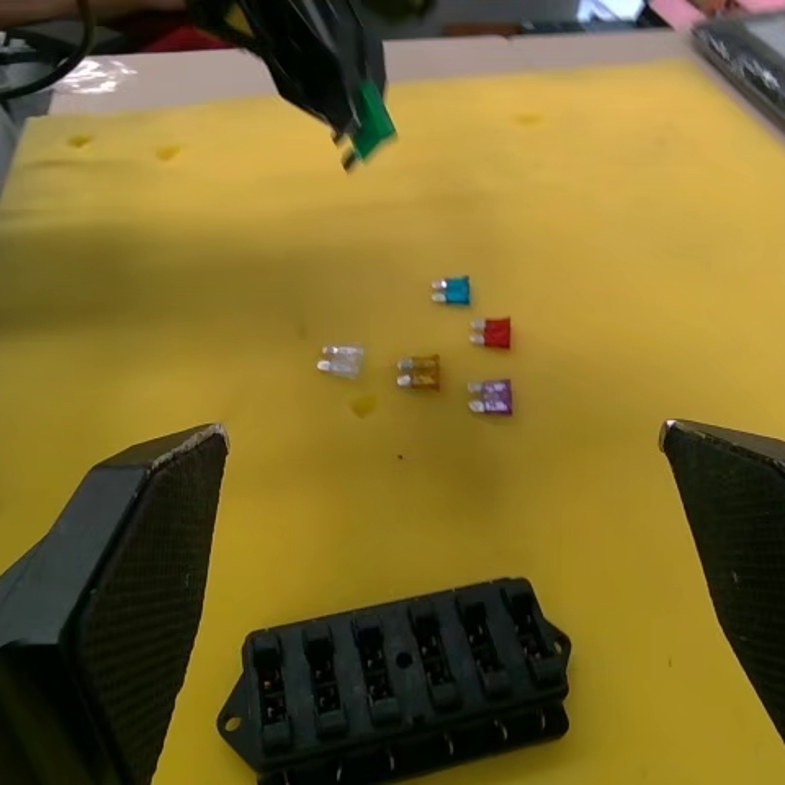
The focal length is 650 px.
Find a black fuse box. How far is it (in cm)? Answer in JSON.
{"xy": [409, 687], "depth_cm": 17.7}
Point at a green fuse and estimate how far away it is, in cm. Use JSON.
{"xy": [376, 130], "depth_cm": 20.5}
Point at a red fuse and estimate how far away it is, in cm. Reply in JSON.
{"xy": [493, 334], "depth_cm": 30.2}
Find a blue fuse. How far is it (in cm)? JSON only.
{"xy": [452, 290], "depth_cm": 32.4}
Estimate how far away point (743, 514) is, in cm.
8.3
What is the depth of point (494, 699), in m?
0.175
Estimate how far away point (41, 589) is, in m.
0.061
